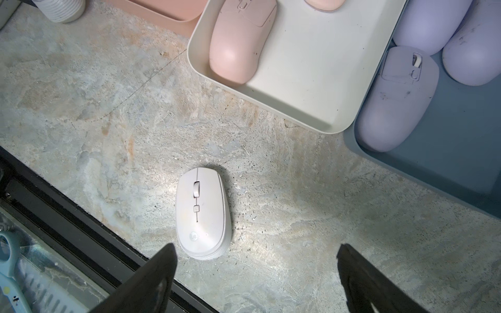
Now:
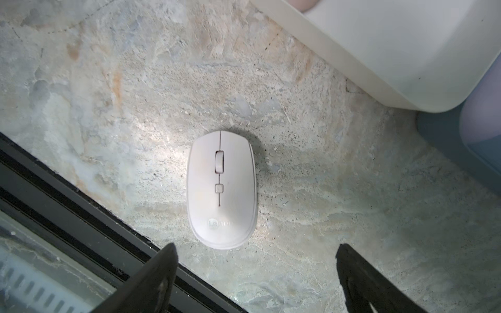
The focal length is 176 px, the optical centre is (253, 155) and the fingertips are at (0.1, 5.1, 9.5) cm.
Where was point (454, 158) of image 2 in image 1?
[380, 164]
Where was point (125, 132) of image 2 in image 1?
[135, 178]
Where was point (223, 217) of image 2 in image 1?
[200, 230]
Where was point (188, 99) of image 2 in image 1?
[176, 149]
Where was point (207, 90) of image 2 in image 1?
[189, 141]
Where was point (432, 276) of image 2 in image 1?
[398, 274]
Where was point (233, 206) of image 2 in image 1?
[207, 221]
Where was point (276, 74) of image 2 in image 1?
[234, 123]
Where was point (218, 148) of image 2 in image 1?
[195, 179]
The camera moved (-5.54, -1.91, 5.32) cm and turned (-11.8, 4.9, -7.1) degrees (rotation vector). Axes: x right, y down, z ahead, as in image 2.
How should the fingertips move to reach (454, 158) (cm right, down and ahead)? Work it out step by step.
In image 1: (380, 164)
Lens distortion: small
Without the rotation = (380, 164) rotated by (11.8, -4.9, 7.1) degrees = (359, 142)
Parallax in x = 359 − 454 = -95 px
Pixels from centre = 359 − 253 = 106 px
Depth = (focal length × move right − pixels from centre × move ahead) ÷ parallax = (176 × (-5.54) − 106 × 5.32) ÷ (-95) = (-975.04 − 563.92) ÷ (-95) = -1538.96 ÷ (-95) = 16.2 cm
Right of the camera = (x − centre x) × depth ÷ focal length = (454 − 253) × 16.2 ÷ 176 = 18.5 cm
Down from the camera = (y − centre y) × depth ÷ focal length = (158 − 155) × 16.2 ÷ 176 = 0.3 cm
Offset = (right, down, depth) − fingertips = (18.5, 0.3, 16.2) − (0.1, 5.1, 9.5) = (18.4, -4.8, 6.7) cm
Would the fingertips close on that exact spot? no
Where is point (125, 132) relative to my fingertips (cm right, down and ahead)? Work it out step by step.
In image 1: (135, 178)
Lens distortion: small, but non-square pixels can throw off triangulation
Depth ≈ 16.0 cm
Right of the camera ≈ -11.7 cm
Down from the camera ≈ -1.9 cm
Offset = (right, down, depth) − fingertips = (-11.7, -1.9, 16.0) − (0.1, 5.1, 9.5) = (-11.8, -7.0, 6.5) cm
Would the fingertips close on that exact spot? no
